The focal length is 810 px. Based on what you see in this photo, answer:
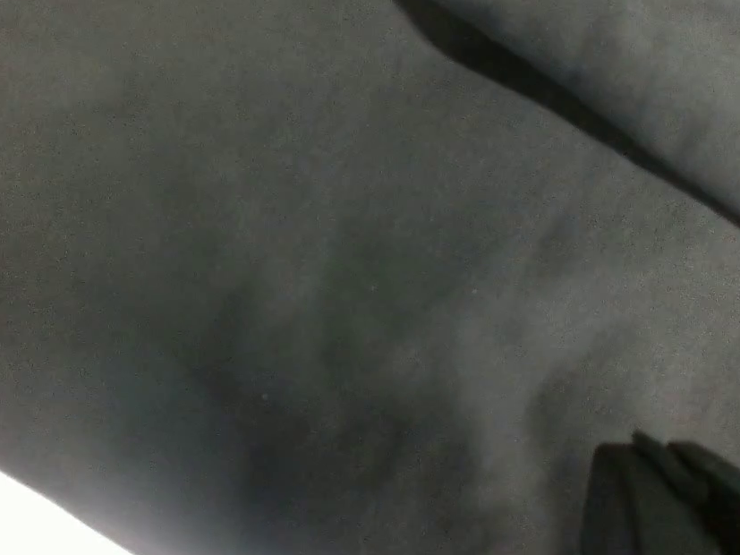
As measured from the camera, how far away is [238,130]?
0.654 ft

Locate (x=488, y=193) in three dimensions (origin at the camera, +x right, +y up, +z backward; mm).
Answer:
(28, 20, -193)

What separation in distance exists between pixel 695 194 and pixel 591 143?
2.7 cm

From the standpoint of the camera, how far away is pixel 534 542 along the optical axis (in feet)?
0.604

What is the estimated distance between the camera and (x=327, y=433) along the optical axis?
0.189 m

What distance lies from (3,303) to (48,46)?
65mm

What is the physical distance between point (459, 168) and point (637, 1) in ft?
0.186

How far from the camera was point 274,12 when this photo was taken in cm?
20.2

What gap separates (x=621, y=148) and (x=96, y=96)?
128 mm

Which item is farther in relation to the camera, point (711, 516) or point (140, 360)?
point (140, 360)

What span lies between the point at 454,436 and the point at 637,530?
0.099 meters

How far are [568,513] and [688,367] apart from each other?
0.044 meters

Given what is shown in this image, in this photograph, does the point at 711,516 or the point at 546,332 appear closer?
the point at 711,516

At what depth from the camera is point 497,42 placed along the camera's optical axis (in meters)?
0.197

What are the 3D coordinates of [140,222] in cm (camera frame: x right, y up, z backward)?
(-5.6, 1.3, -19.7)

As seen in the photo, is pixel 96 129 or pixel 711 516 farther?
pixel 96 129

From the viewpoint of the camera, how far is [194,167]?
0.198 m

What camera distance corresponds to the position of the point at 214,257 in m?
0.194

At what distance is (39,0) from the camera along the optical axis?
20.3cm

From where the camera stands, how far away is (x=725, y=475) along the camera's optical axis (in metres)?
0.101

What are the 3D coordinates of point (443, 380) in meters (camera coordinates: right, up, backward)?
(0.017, -0.024, -0.189)
